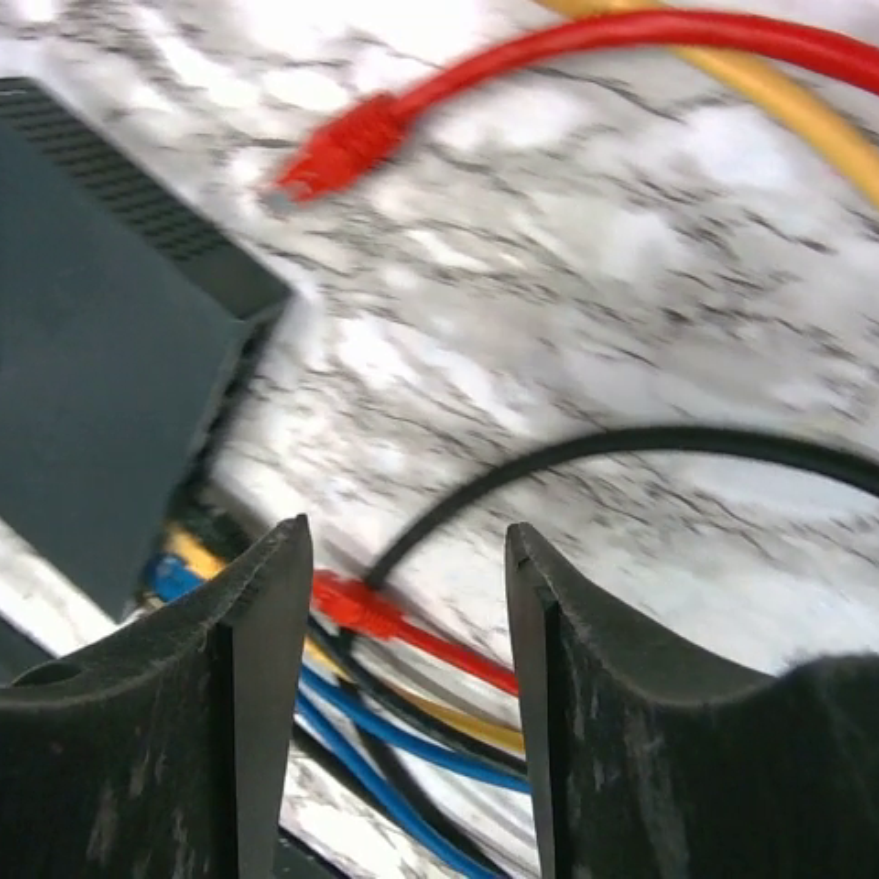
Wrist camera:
> To pick up the red plug seen at <350, 145>, how wide is it across? Answer in inches.
0.5
